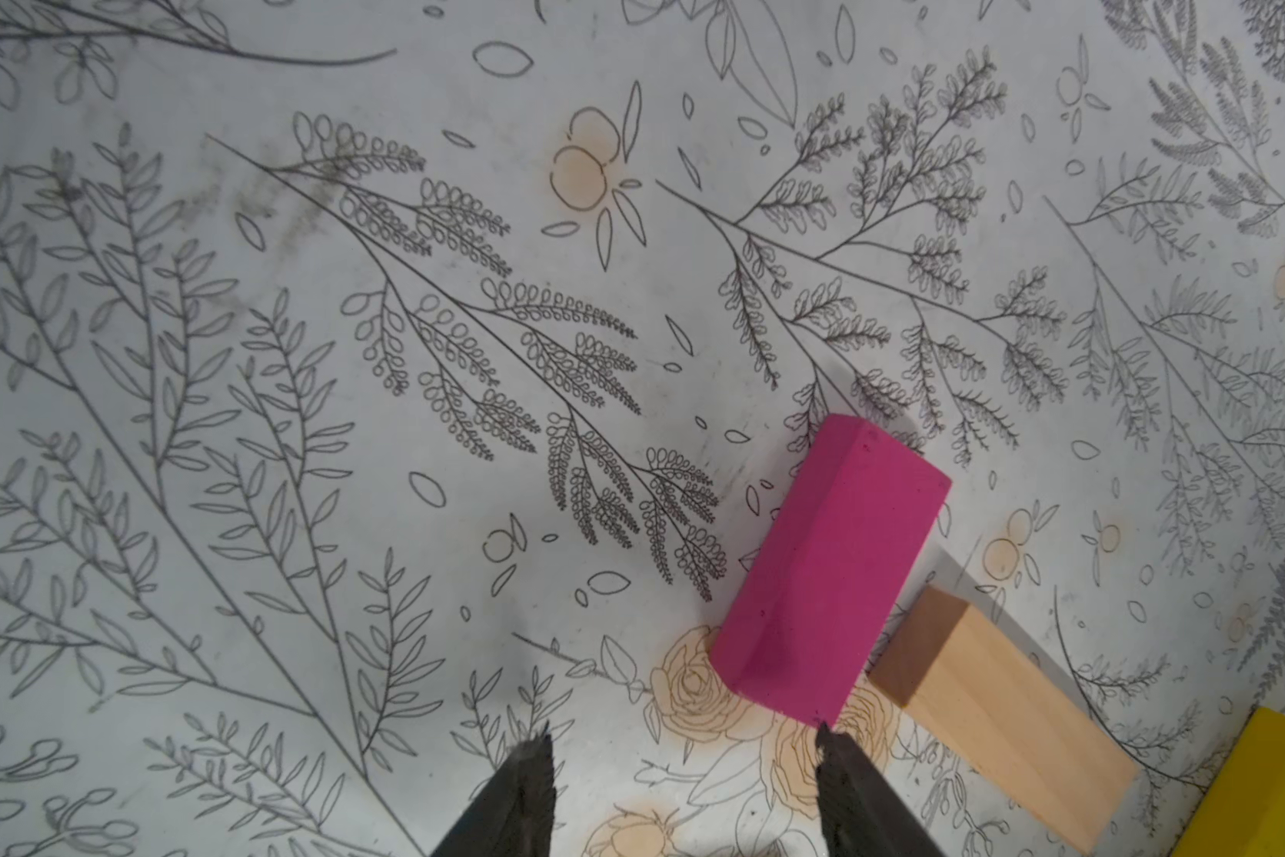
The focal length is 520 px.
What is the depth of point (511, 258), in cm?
9.6
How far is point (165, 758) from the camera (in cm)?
9.0
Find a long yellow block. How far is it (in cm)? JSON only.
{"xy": [1275, 780], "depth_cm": 17.7}
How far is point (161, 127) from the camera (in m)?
0.079
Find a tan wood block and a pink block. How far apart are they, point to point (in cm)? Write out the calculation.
Tan wood block: pixel (952, 668), depth ≈ 12.5 cm
Pink block: pixel (860, 511), depth ≈ 11.0 cm
Offset across the image ≈ 4.6 cm
Depth offset = 12.5 - 11.0 = 1.5 cm
Distance = √(offset across the image² + depth offset²) = √(4.6² + 1.5²) = 4.8 cm
